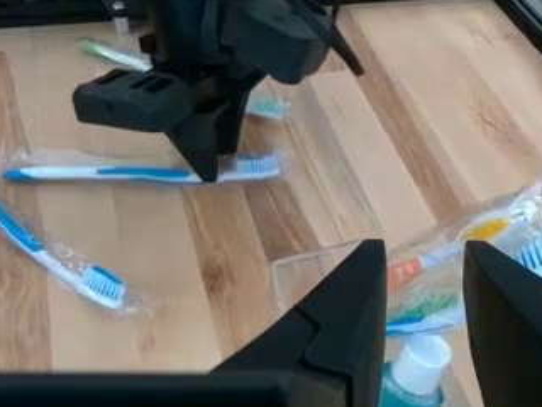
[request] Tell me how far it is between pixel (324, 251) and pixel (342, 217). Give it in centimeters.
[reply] 3
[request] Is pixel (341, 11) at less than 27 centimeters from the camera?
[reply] No.
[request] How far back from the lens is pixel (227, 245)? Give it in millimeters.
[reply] 386
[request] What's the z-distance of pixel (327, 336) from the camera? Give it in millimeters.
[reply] 67
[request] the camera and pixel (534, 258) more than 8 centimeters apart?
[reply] Yes.
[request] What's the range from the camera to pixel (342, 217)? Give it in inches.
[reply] 16
